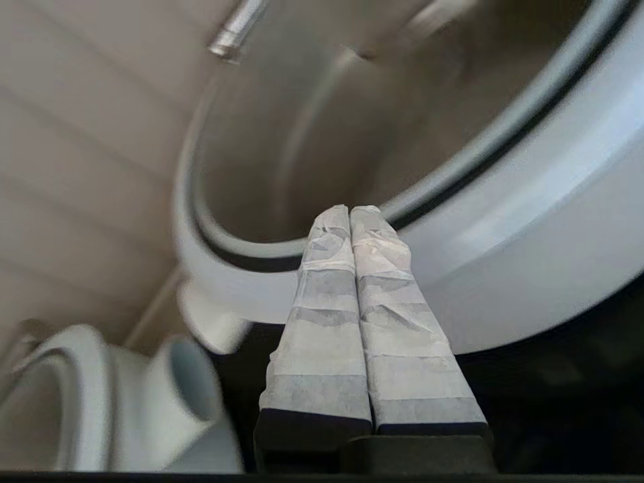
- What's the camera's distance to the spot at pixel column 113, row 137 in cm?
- 41.2 centimeters
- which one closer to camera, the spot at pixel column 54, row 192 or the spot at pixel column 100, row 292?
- The spot at pixel column 54, row 192
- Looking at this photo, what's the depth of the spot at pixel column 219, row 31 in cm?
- 41.6 centimeters
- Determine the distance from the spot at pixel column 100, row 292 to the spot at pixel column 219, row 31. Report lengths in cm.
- 30.1 centimeters
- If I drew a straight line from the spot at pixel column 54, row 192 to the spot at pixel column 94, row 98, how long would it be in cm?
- 9.8 centimeters
